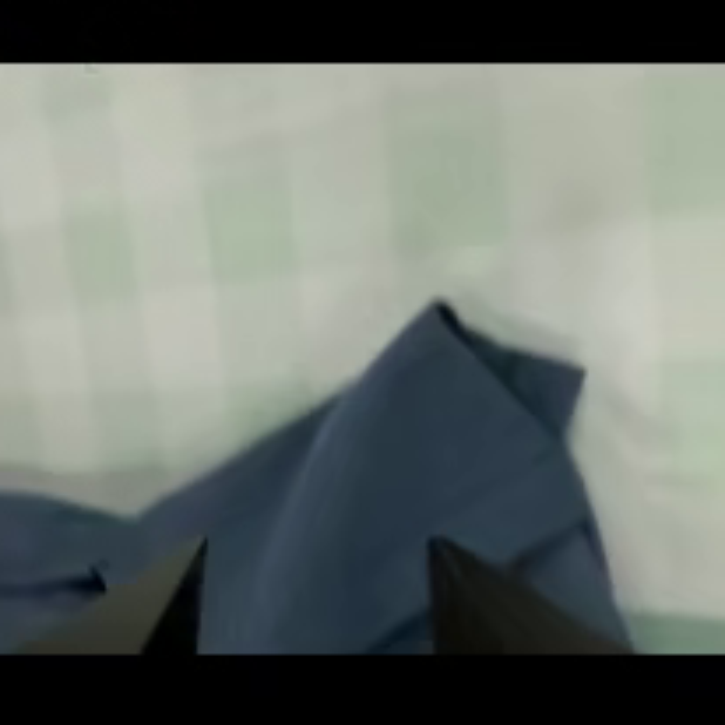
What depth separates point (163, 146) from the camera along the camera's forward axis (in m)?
0.30

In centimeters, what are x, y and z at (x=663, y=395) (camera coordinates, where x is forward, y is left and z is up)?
(23.4, -8.5, -1.0)

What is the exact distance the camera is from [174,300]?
12.39 inches

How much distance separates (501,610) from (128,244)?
0.23 metres

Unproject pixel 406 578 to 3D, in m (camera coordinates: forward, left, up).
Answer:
(0.265, -0.015, -0.072)

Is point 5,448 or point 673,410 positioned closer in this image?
point 673,410

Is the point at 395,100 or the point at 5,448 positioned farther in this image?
the point at 5,448

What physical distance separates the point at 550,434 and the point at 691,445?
3.9 centimetres

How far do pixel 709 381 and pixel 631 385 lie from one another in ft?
0.07

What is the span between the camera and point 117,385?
1.103ft

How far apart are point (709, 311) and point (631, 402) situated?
32 millimetres

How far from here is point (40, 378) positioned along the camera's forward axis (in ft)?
1.18

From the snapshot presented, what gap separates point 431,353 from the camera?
0.26m

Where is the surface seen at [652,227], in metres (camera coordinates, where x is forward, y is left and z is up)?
(0.229, -0.079, 0.037)

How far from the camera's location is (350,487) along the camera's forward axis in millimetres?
264

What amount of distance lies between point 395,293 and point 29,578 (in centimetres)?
22.1

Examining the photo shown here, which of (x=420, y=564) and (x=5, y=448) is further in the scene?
(x=5, y=448)

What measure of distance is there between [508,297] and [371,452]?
65 mm

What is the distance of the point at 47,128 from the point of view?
0.33 meters

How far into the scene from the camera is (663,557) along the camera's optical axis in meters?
0.24

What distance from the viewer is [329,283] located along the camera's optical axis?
280mm
